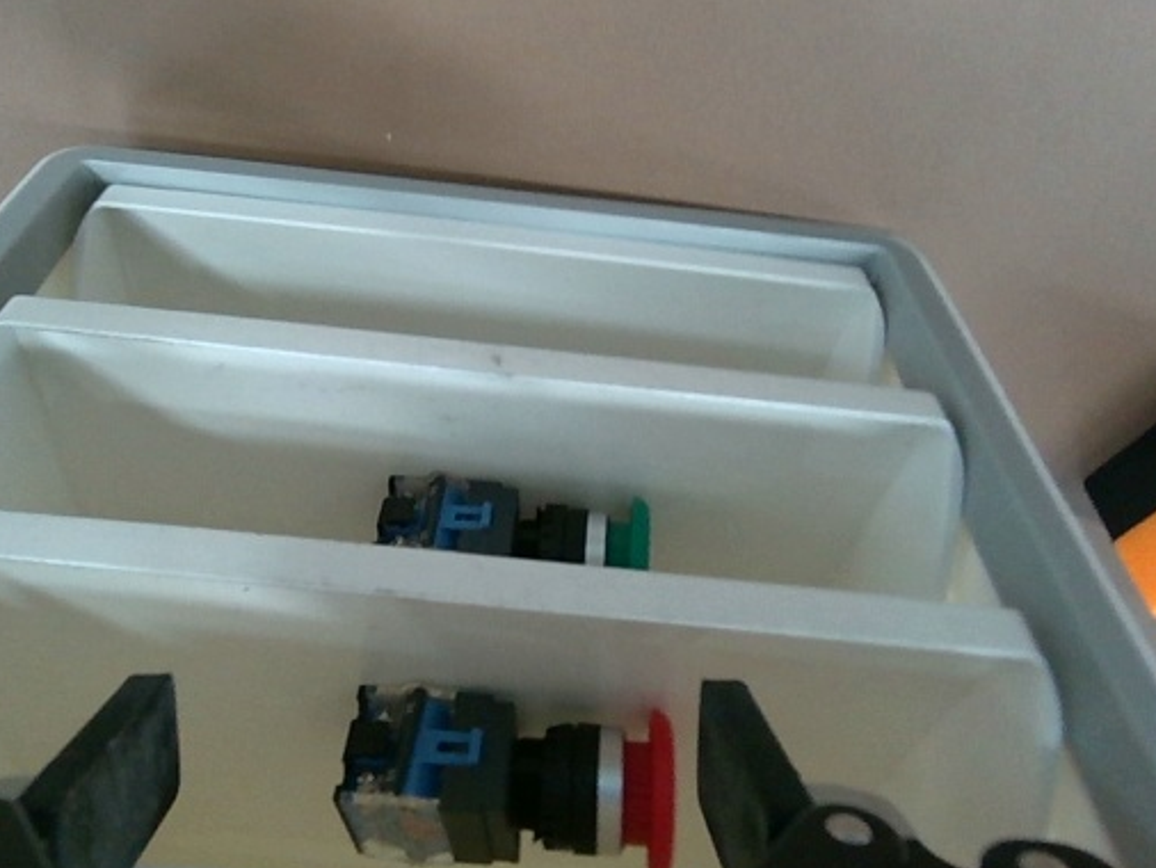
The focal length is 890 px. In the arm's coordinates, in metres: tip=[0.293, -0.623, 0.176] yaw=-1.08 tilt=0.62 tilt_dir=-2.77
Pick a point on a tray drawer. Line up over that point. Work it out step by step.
Tray drawer: pixel (444, 601)
Spot straight below the gripper: (455, 600)
Gap right in the image ≈ -0.002 m
Gap up in the image ≈ 0.001 m
Image right, in the arm's axes = (cos(yaw), sin(yaw)) = (cos(-1.08), sin(-1.08)) = (0.471, -0.882)
Image up, in the arm's axes = (-sin(yaw), cos(yaw)) = (0.882, 0.471)
Move = gap right · image right + gap up · image up = -0.002 · (0.471, -0.882) + 0.001 · (0.882, 0.471) = (0.000, 0.002) m
Goal = tip + move = (0.293, -0.623) + (0.000, 0.002) = (0.293, -0.621) m
Distance to move = √(0.000² + 0.002²) = 0.002 m
Already lined up (within 0.02 m)? 0.002 < 0.02, so yes
